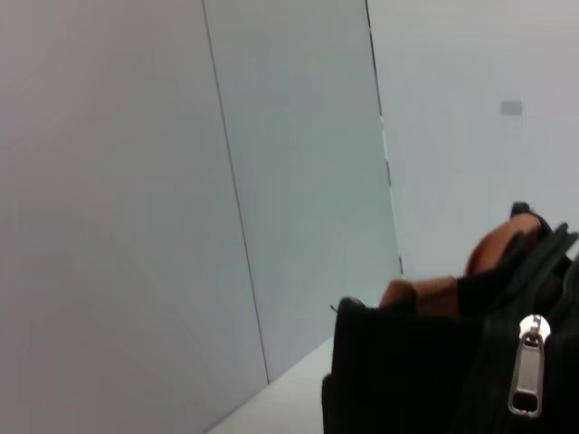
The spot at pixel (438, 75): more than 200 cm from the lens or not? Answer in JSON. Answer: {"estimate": false}
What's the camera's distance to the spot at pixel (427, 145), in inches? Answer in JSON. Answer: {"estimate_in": 35.6}
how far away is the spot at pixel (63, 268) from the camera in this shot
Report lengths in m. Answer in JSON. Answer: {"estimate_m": 0.466}
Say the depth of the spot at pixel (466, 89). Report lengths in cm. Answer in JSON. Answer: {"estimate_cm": 85.5}
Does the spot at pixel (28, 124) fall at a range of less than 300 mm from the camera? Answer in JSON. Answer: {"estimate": false}
